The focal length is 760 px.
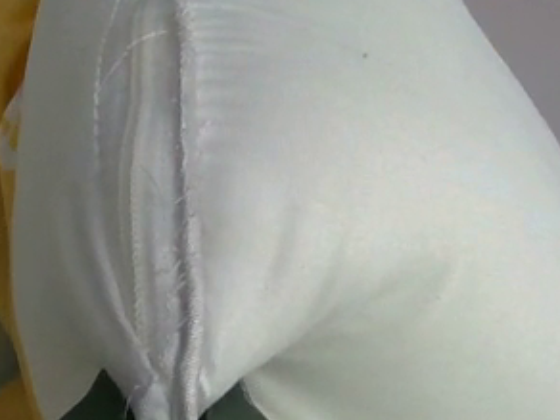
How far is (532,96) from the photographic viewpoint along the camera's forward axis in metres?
0.755

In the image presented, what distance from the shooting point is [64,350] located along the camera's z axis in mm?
120

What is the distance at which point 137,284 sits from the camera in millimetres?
111

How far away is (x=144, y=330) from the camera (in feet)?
0.350

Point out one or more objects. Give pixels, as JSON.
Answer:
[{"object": "white pillow", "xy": [369, 183]}]

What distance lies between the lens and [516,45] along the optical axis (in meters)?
0.680

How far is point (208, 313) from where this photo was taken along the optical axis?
4.36 inches
